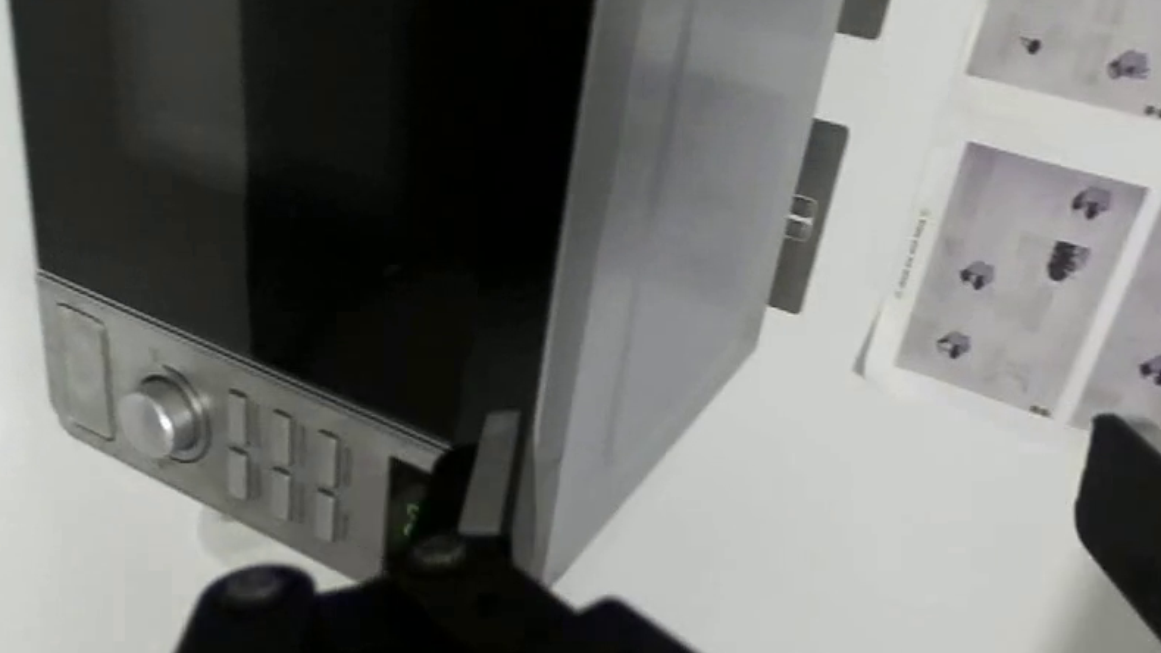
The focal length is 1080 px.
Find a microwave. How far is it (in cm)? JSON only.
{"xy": [425, 24], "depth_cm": 31.4}
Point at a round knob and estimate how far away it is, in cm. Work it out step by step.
Location: (165, 424)
Edges: (120, 421), (204, 414)
Apparent span = √((204 − 120)² + (421 − 414)²) = 84 px
Physical span ≈ 3.3 cm
Depth = focal length × physical span / apparent span = 1080 × 3.3 / 84 = 42.4 cm
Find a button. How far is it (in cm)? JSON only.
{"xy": [328, 439], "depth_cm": 39.1}
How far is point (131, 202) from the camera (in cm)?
39.7
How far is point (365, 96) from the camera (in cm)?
33.2
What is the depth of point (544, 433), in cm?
35.3
